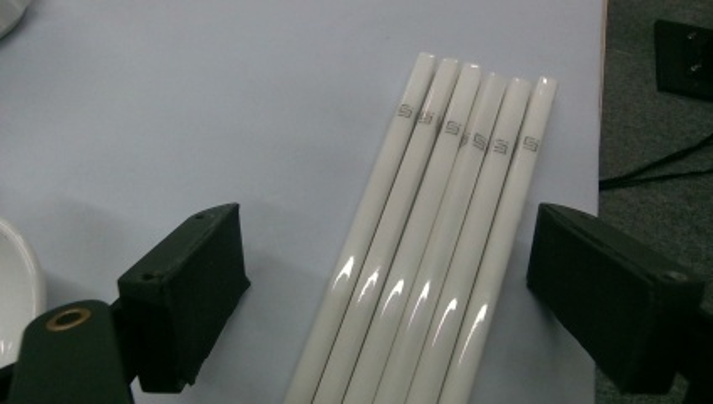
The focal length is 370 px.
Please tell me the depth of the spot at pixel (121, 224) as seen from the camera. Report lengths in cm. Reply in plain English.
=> The photo places the spot at pixel (121, 224) at a depth of 11.0 centimetres.
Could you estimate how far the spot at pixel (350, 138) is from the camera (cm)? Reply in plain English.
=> The spot at pixel (350, 138) lies at roughly 12.3 centimetres from the camera.
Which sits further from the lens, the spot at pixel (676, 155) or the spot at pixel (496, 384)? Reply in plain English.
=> Of the spot at pixel (496, 384) and the spot at pixel (676, 155), the more remote from the camera is the spot at pixel (676, 155).
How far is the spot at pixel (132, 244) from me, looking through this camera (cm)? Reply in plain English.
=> The photo places the spot at pixel (132, 244) at a depth of 10.7 centimetres.
